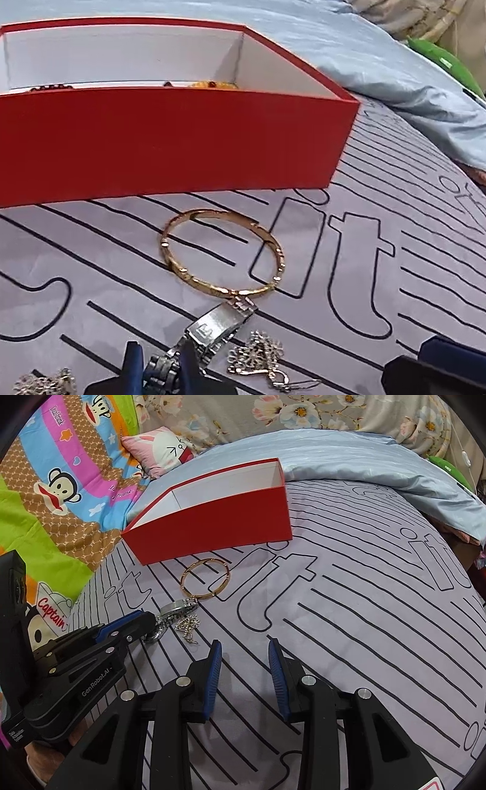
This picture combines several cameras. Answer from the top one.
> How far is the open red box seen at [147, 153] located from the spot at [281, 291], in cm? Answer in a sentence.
The 3D distance between the open red box seen at [147, 153] and the spot at [281, 291] comes to 9.6 cm.
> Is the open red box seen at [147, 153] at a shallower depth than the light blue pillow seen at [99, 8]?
yes
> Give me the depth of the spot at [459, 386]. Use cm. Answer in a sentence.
The distance between the lens and the spot at [459, 386] is 10.4 cm.
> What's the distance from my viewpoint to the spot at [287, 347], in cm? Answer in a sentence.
Measured from the camera, the spot at [287, 347] is 15.0 cm away.
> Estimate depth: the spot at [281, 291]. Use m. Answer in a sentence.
From the lens, the spot at [281, 291] is about 0.175 m away.
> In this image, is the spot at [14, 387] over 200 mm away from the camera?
no
